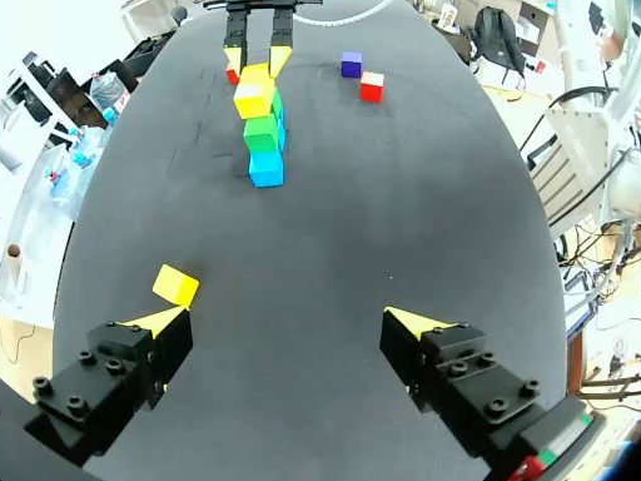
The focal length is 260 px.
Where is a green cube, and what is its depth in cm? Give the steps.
Position in the image: (261, 134)
Opposite edges: (259, 117), (261, 152)
Apparent size = sqrt((261 - 259)^2 + (152 - 117)^2) = 35 px
Real size ≈ 3.7 cm
Distance = focal length * real size / apparent size = 260 * 3.7 / 35 = 27.5 cm
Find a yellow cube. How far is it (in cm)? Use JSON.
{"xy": [177, 287], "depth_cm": 22.8}
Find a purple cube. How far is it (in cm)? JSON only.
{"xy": [352, 59], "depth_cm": 33.6}
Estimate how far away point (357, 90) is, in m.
0.345
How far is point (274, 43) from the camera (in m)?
0.239
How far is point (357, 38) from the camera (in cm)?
41.9
